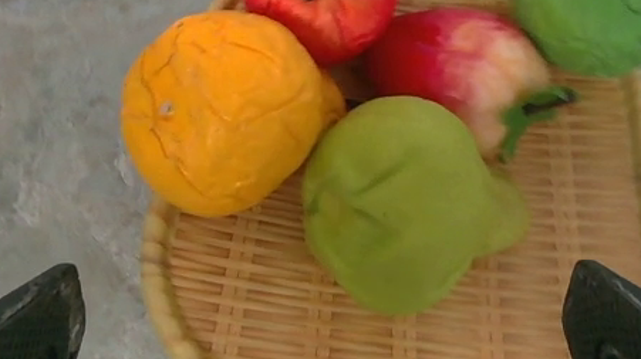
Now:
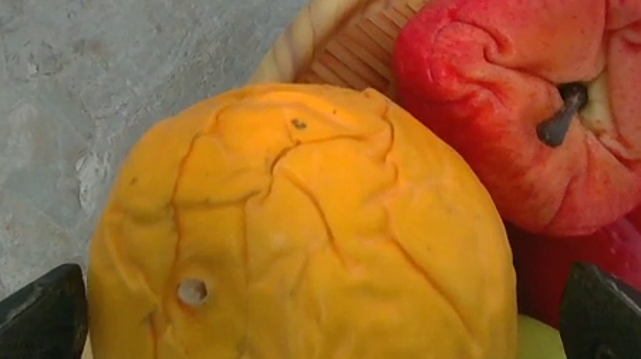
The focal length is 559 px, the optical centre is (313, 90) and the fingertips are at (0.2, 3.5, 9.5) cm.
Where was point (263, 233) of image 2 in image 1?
[182, 69]
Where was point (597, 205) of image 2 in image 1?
[354, 20]
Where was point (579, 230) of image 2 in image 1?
[360, 38]
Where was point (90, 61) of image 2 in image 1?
[100, 108]
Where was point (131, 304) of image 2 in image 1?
[142, 127]
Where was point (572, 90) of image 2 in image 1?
out of view
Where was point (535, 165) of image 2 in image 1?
[316, 16]
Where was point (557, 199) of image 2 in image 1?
[335, 26]
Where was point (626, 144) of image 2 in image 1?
out of view
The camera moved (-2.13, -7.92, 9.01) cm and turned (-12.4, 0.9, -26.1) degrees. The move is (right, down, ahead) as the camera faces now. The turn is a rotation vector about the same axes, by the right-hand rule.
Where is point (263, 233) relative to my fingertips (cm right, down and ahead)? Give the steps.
In image 1: (182, 69)
Lens distortion: small
Corrected for the turn = (182, 69) rotated by (12.4, -0.9, 26.1) degrees = (219, -112)
Parallax in y = -112 − 233 = -345 px
Pixels from centre = -112 − 90 = -202 px
Depth = (focal length × move down − pixels from centre × move ahead) / parallax = (559 × (-7.92) − (-202) × 9.01) / (-345) = (-4427.28 − (-1820.02)) / (-345) = -2607.26 / (-345) = 7.6 cm
Right of the camera = (x − centre x) × depth / focal length = (263 − 313) × 7.6 / 559 = -0.7 cm
Down from the camera = (y − centre y) × depth / focal length = (233 − 90) × 7.6 / 559 = 1.9 cm
Offset = (right, down, depth) − fingertips = (-0.7, 1.9, 7.6) − (0.2, 3.5, 9.5) = (-0.9, -1.6, -1.9) cm
Between the fingers? no
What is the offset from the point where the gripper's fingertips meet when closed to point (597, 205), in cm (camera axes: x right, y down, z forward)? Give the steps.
In image 1: (354, 20)
Lens distortion: small
Corrected for the turn = (354, 20) rotated by (12.4, -0.9, 26.1) degrees = (403, -79)
Parallax in y = -79 − 205 = -284 px
Pixels from centre = -79 − 90 = -169 px
Depth = (focal length × move down − pixels from centre × move ahead) / parallax = (559 × (-7.92) − (-169) × 9.01) / (-284) = (-4427.28 − (-1522.69)) / (-284) = -2904.59 / (-284) = 10.2 cm
Right of the camera = (x − centre x) × depth / focal length = (597 − 313) × 10.2 / 559 = 5.2 cm
Down from the camera = (y − centre y) × depth / focal length = (205 − 90) × 10.2 / 559 = 2.1 cm
Offset = (right, down, depth) − fingertips = (5.2, 2.1, 10.2) − (0.2, 3.5, 9.5) = (5.0, -1.4, 0.7) cm
Between the fingers? no
